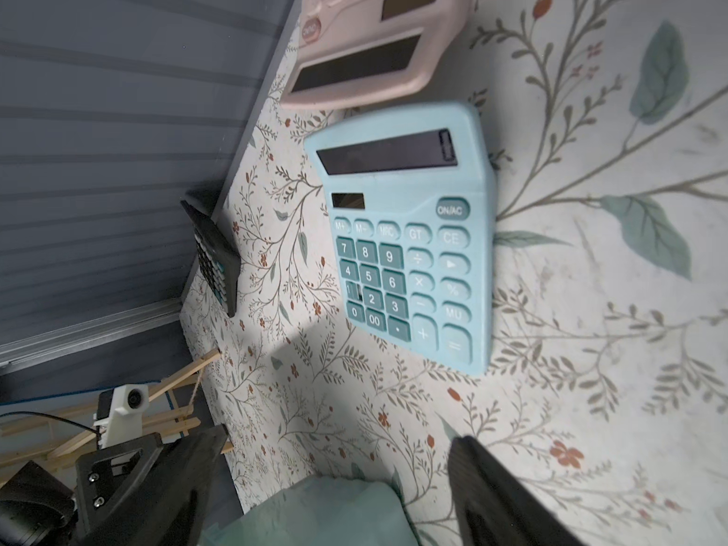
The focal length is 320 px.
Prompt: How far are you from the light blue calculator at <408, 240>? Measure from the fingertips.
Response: Close to 4.9 inches.

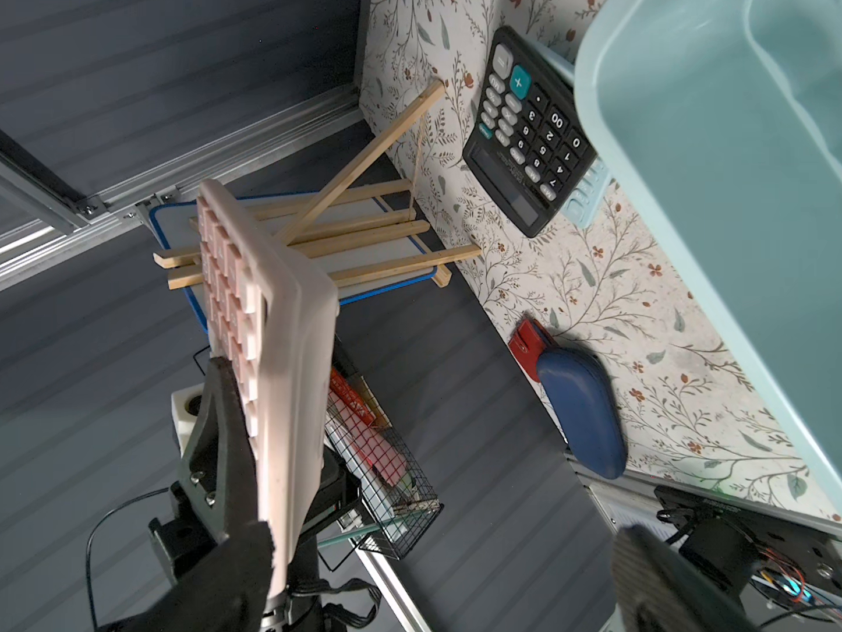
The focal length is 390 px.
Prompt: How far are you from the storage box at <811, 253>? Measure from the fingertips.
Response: Close to 8.3 inches.

